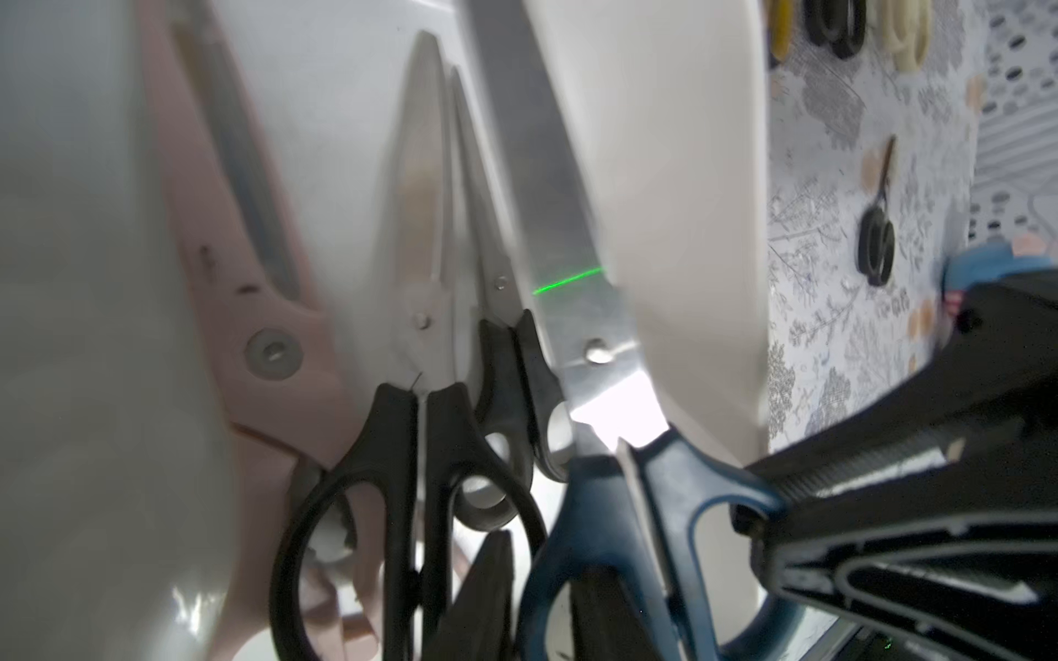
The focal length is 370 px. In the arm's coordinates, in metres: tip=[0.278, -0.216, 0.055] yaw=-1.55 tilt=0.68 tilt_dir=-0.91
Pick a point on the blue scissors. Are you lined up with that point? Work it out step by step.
Blue scissors: pixel (601, 515)
Spot straight below the gripper: (471, 478)
Offset right in the image ≈ -0.004 m
Offset up in the image ≈ 0.020 m (as if seen from straight overhead; perspective puts the point's pixel below the landing spot)
Image right, in the arm's axes = (cos(yaw), sin(yaw)) = (cos(-1.55), sin(-1.55)) = (0.021, -1.000)
Image up, in the arm's axes = (-sin(yaw), cos(yaw)) = (1.000, 0.021)
Move = offset right * image right + offset up * image up = -0.004 * (0.021, -1.000) + 0.020 * (1.000, 0.021) = (0.020, 0.004) m
New position = tip + move = (0.278, -0.216) + (0.020, 0.004) = (0.298, -0.212) m
Length of the move = sqrt(0.020^2 + 0.004^2) = 0.02040 m
Lined up (within 0.02 m)? 0.02040 >= 0.02, so no
